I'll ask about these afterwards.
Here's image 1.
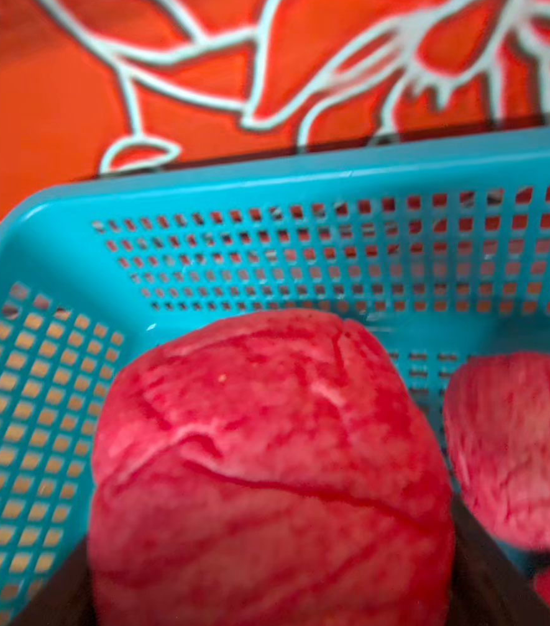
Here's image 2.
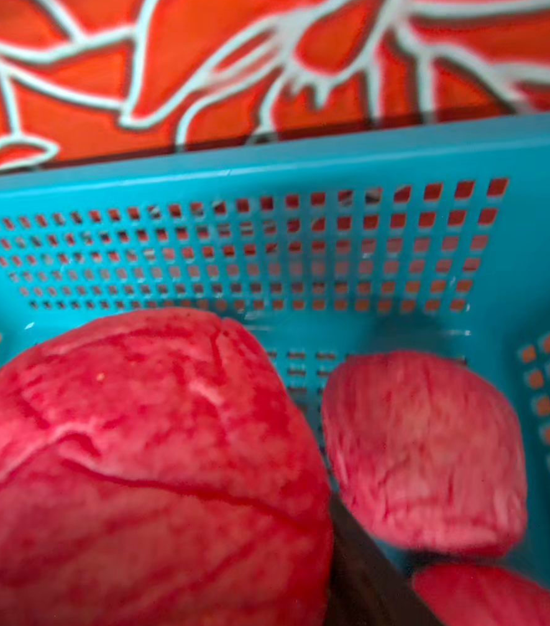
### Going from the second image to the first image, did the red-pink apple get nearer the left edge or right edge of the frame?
right edge

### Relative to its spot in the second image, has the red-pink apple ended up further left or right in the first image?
right

